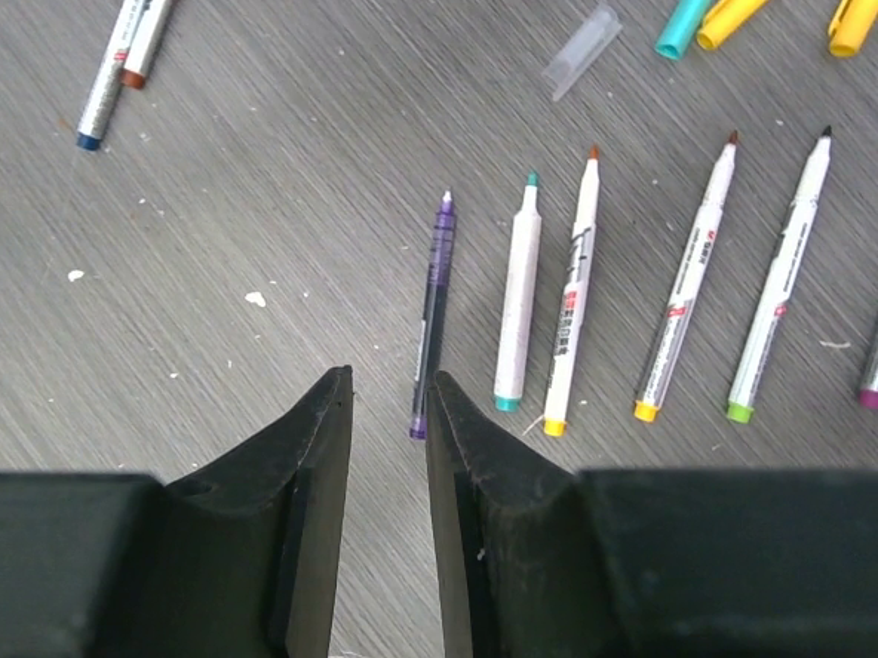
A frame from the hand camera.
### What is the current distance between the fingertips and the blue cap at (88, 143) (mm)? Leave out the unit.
249

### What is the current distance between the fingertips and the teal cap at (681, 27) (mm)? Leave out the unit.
218

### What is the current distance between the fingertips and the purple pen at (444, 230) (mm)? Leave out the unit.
141

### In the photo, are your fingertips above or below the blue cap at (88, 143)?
below

